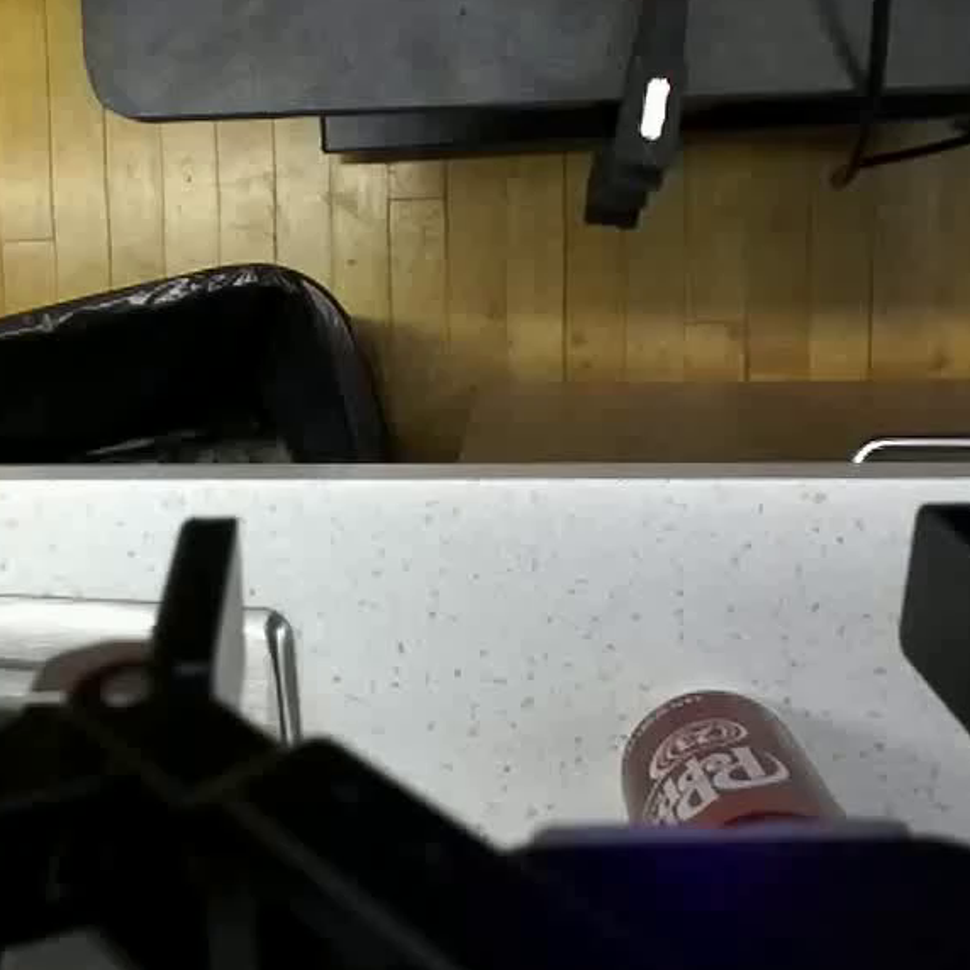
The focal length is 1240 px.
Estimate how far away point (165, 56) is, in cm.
43.8
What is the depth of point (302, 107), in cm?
43.4
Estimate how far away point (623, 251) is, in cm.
122.3
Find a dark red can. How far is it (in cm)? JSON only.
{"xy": [718, 772], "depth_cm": 33.1}
